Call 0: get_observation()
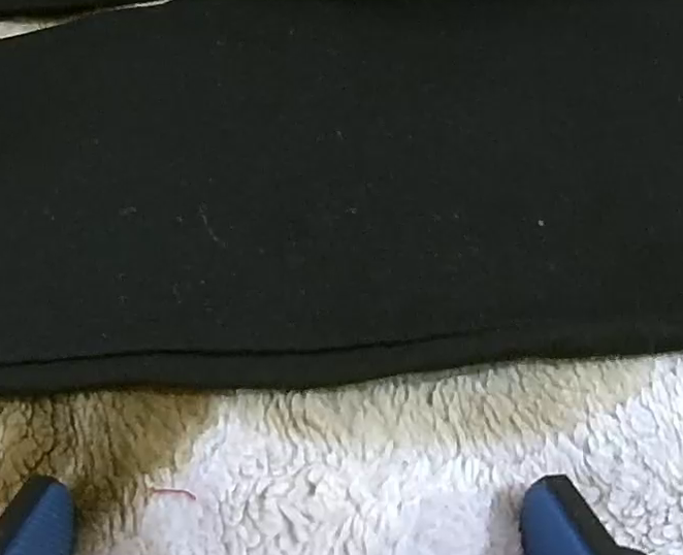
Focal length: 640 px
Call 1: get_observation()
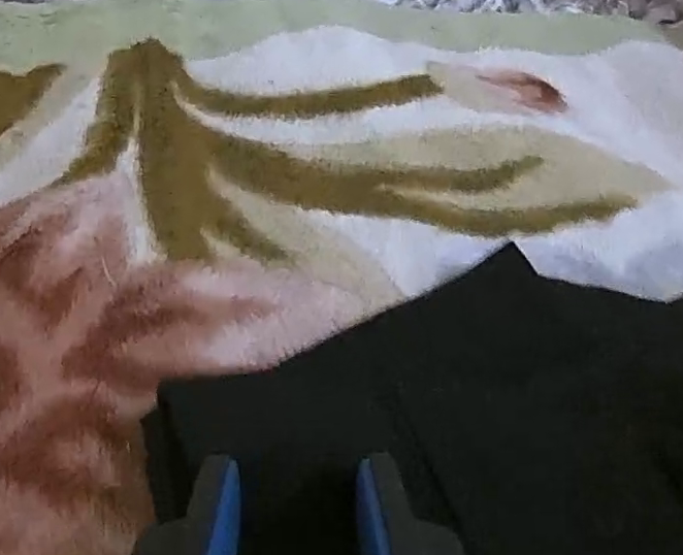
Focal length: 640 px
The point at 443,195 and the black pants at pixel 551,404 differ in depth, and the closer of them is the black pants at pixel 551,404.
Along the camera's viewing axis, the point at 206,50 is 300 mm out.
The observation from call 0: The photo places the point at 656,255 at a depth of 146 mm.
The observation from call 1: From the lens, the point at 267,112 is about 276 mm away.
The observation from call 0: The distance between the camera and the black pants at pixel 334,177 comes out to 158 mm.
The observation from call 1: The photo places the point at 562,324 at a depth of 188 mm.
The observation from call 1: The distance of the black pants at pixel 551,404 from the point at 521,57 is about 267 mm.
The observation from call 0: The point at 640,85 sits 191 mm from the camera.
